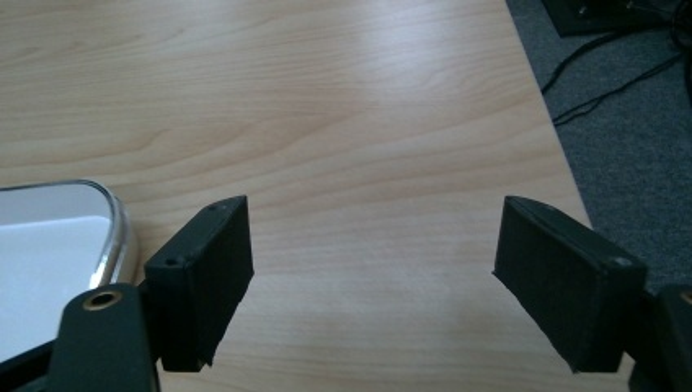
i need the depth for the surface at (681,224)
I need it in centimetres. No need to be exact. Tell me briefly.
Maybe 79 centimetres.

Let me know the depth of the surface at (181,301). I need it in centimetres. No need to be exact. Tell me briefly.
Looks like 7 centimetres.

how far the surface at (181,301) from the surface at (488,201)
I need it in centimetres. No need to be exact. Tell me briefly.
12 centimetres or so.

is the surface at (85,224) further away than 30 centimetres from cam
No

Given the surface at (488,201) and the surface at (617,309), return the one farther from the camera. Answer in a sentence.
It would be the surface at (488,201).

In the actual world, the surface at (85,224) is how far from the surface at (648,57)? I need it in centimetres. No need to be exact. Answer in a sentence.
It's about 142 centimetres.

